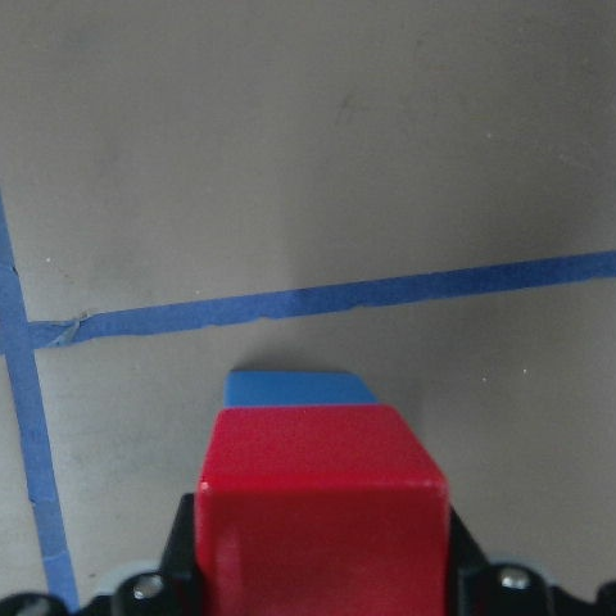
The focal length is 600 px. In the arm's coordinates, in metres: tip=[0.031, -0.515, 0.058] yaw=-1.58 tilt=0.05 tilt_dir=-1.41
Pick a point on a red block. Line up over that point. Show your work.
Red block: at (322, 503)
Where the gripper would land: (310, 522)
Error right in the picture ≈ -0.001 m
Error up in the picture ≈ 0.019 m
Picture right, in the arm's axes = (cos(yaw), sin(yaw)) = (cos(-1.58), sin(-1.58)) = (-0.009, -1.000)
Picture up, in the arm's axes = (-sin(yaw), cos(yaw)) = (1.000, -0.009)
Move = error right × picture right + error up × picture up = -0.001 × (-0.009, -1.000) + 0.019 × (1.000, -0.009) = (0.019, 0.001) m
Goal = tip + move = (0.031, -0.515) + (0.019, 0.001) = (0.050, -0.514) m
Length of the move = √(0.019² + 0.001²) = 0.019 m
Lined up before moving (within 0.02 m)? 0.019 < 0.02, so yes
